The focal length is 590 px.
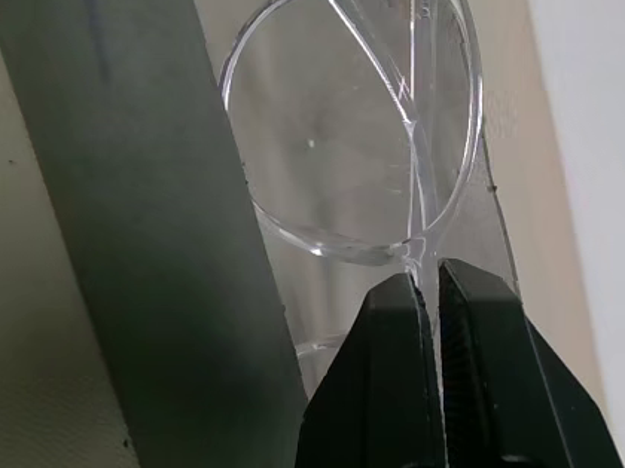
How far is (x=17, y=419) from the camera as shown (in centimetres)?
8.4

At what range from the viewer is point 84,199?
0.095 meters

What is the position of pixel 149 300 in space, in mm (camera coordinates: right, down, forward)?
(-25, 10, 92)

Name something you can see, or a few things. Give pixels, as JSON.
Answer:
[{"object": "glasses", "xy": [353, 125]}]

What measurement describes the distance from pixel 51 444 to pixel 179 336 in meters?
0.023

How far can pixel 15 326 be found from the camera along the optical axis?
0.087 m

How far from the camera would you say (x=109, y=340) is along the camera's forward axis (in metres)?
0.091

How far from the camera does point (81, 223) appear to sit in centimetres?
9.4

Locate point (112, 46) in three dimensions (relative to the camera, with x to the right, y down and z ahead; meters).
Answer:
(-0.032, -0.030, 0.099)

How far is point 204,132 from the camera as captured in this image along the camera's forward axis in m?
0.101

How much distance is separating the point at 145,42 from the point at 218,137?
0.019 metres

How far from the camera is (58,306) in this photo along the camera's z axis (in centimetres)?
9.0

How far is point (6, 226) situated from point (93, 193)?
1.3cm

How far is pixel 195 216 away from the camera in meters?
0.097
